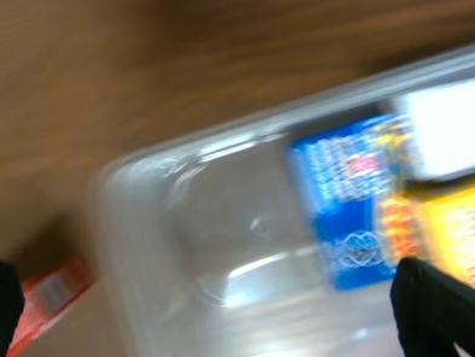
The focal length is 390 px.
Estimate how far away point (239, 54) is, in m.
0.287
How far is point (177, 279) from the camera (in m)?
0.285
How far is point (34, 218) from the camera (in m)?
0.299
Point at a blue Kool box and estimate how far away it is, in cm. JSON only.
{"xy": [347, 158], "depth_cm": 24.4}
